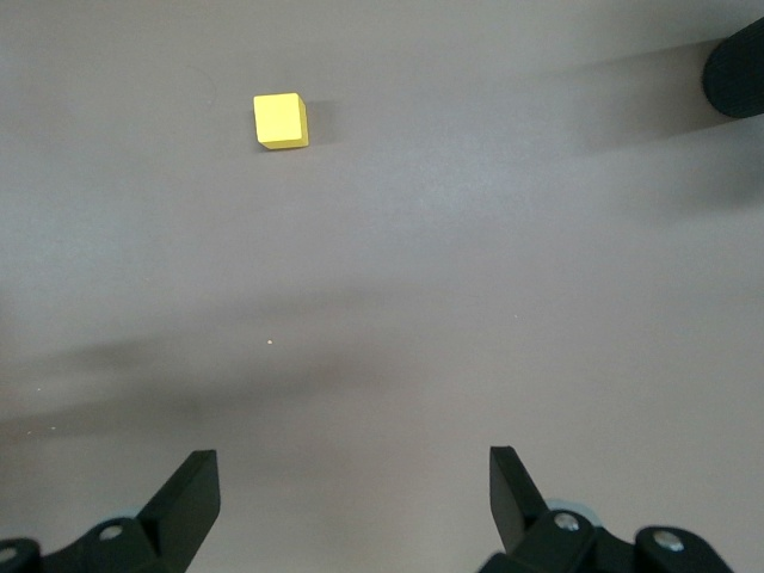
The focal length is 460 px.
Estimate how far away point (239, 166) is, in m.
0.563
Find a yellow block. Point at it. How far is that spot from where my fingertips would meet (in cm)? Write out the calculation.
Where the fingertips would meet: at (354, 456), depth ≈ 16.4 cm
Yellow block: at (279, 112), depth ≈ 50.1 cm
Ahead = object depth - fingertip depth = 50.1 - 16.4 = 33.7 cm
Right of the fingertips ≈ -10.3 cm
Down from the fingertips ≈ -25.1 cm
Distance = √(ahead² + right² + down²) = √(33.7² + (-10.3)² + (-25.1)²) = 43.3 cm
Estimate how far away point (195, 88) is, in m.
0.551
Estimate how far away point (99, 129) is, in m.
0.559
